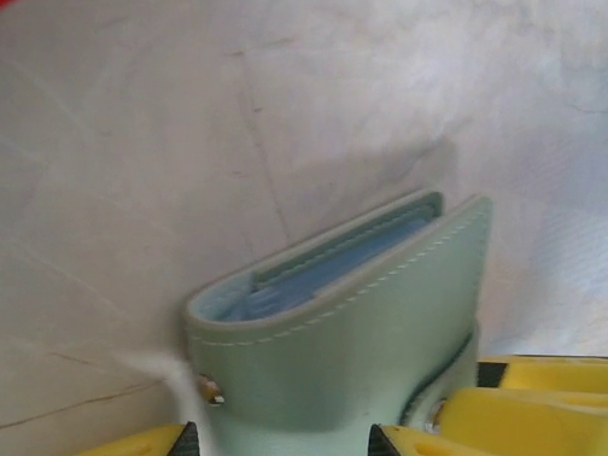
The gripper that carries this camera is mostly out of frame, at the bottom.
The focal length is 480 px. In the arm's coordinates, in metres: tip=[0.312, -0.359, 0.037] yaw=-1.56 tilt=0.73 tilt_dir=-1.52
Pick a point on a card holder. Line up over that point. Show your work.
Card holder: at (348, 329)
Spot straight below the gripper: (277, 443)
Gap right in the image ≈ 0.013 m
Gap up in the image ≈ 0.023 m
Image right, in the arm's axes = (cos(yaw), sin(yaw)) = (cos(-1.56), sin(-1.56)) = (0.011, -1.000)
Image up, in the arm's axes = (-sin(yaw), cos(yaw)) = (1.000, 0.011)
Move = gap right · image right + gap up · image up = 0.013 · (0.011, -1.000) + 0.023 · (1.000, 0.011) = (0.023, -0.013) m
Target = tip + move = (0.312, -0.359) + (0.023, -0.013) = (0.335, -0.372) m
Distance to move = √(0.023² + (-0.013)²) = 0.026 m
Lined up already (within 0.02 m)? 0.026 ≥ 0.02, so no
